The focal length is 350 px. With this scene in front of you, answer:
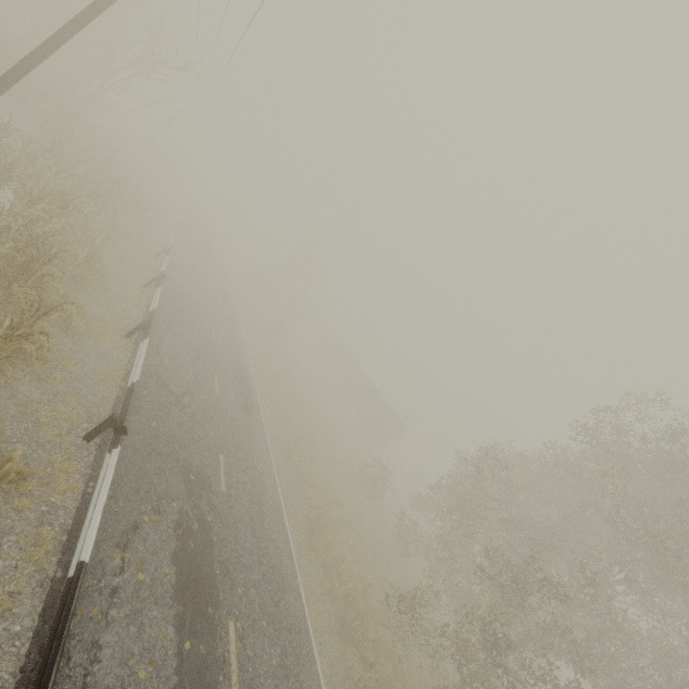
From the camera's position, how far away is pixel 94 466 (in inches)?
294

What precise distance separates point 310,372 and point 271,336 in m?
8.66

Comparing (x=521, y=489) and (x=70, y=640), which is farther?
(x=521, y=489)

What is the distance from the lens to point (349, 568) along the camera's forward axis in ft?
51.3

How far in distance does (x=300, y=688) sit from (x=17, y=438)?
8387mm

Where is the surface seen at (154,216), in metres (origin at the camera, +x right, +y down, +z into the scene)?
(-14.21, -9.55, 26.05)

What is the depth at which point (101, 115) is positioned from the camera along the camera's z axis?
3219 cm

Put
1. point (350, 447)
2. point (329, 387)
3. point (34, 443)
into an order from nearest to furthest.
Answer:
point (34, 443) → point (350, 447) → point (329, 387)

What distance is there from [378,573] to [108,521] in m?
15.2

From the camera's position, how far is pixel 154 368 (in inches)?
469

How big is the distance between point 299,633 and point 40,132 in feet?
83.0

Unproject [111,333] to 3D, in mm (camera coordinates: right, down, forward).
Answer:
(-7660, -369, 11419)

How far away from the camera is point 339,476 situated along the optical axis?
2359cm

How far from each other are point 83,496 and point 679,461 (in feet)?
59.8

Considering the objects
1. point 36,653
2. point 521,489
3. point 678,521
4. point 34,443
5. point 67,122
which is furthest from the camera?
point 67,122

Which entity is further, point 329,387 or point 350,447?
point 329,387

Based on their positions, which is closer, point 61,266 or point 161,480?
point 161,480

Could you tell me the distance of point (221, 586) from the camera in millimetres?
8105

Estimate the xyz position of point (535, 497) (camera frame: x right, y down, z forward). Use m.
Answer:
(9.57, 7.67, 17.45)

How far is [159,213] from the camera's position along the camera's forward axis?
90.9 feet

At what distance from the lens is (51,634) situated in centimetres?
457

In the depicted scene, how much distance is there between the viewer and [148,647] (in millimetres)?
5906
